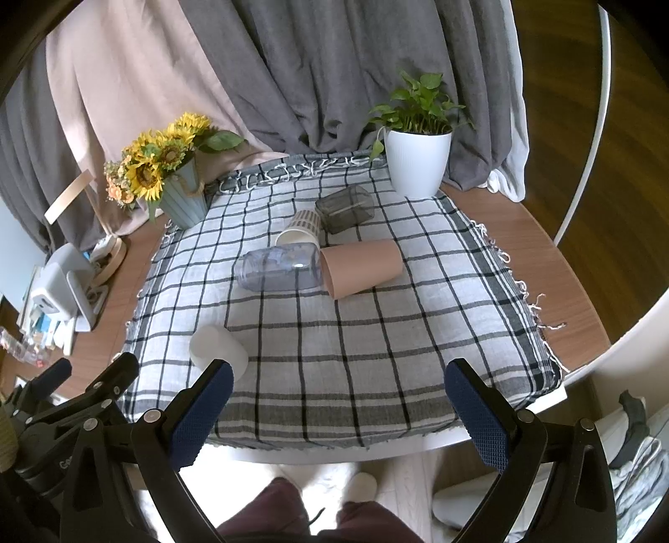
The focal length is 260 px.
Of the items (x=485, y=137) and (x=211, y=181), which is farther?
(x=211, y=181)

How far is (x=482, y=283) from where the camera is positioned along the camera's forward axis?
0.360 m

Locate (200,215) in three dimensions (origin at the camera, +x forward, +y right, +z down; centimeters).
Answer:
(56.5, -34.7, -18.1)

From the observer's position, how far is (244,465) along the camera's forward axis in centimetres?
83.3

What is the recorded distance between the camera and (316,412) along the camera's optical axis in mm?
279

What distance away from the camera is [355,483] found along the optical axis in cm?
75.7

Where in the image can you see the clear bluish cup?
(278, 268)

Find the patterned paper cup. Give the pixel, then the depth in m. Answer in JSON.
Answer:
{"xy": [299, 232], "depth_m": 0.378}

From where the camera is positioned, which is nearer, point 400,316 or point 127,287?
point 400,316

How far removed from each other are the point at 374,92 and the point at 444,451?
1.225m

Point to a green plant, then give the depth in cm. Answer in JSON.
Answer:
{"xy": [418, 163], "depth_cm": 44.1}

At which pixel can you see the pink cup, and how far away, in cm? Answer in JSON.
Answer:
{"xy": [364, 267], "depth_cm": 33.9}

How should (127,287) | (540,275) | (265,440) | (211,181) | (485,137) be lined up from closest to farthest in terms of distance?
1. (265,440)
2. (540,275)
3. (485,137)
4. (127,287)
5. (211,181)

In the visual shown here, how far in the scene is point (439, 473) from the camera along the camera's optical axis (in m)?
0.760

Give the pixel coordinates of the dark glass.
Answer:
(345, 209)

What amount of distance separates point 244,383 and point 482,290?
371 millimetres

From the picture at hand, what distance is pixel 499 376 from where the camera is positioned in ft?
0.886

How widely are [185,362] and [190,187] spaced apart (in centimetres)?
39.3

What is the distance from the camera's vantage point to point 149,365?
0.335m

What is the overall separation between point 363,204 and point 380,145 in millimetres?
124

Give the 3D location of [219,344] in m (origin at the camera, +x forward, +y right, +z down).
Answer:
(0.282, -0.143, 0.069)

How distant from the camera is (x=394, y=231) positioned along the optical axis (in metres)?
0.455
